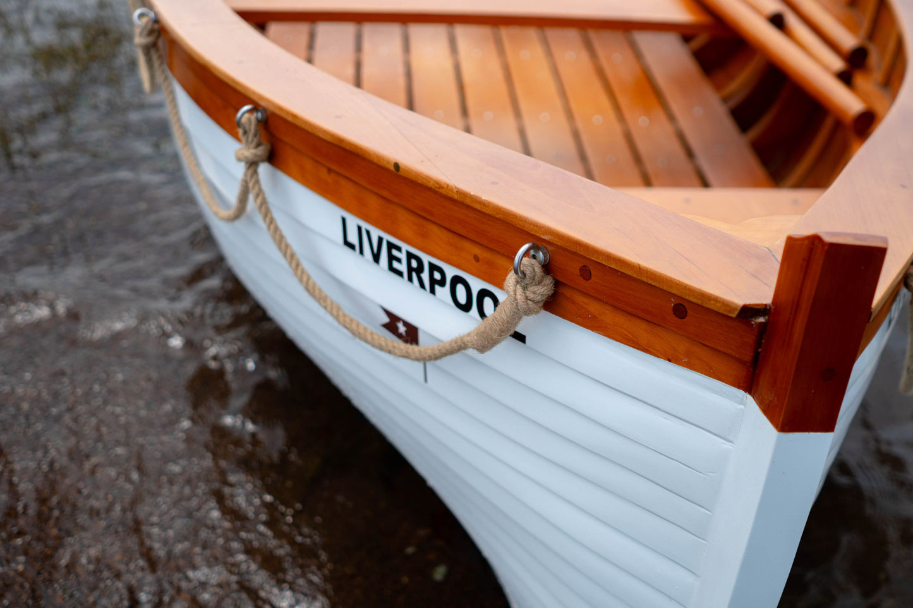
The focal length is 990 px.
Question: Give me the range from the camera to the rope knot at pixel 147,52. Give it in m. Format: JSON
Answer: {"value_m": 1.74}

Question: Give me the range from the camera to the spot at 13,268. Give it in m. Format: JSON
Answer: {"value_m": 2.33}

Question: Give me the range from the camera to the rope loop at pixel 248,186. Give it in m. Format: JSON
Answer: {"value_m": 1.41}

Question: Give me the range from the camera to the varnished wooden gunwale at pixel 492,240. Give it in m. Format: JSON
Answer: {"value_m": 1.14}

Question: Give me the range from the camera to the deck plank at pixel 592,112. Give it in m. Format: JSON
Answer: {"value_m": 1.81}

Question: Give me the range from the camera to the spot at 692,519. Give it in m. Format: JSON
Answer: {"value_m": 1.12}

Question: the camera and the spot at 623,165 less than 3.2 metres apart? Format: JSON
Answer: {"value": true}

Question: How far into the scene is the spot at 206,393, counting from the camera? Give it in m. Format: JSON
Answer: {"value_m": 2.01}

